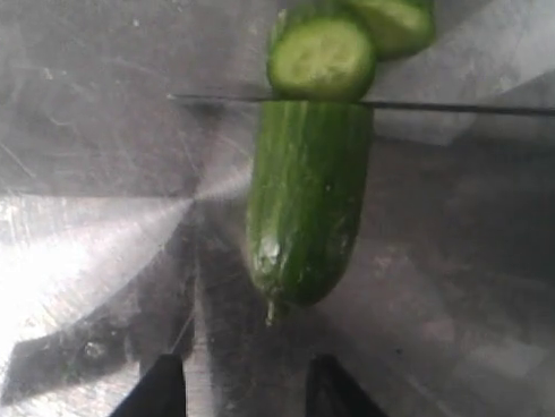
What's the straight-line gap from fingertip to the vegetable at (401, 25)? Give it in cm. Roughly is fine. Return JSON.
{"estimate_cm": 9}
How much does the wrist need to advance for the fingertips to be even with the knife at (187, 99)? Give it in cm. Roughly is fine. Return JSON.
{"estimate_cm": 4}
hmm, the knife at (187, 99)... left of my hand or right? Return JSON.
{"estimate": "left"}
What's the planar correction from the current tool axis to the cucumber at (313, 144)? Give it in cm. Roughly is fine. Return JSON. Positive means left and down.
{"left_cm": -1, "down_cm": -5}
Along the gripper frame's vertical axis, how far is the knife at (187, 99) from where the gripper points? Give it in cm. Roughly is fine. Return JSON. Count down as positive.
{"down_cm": -6}
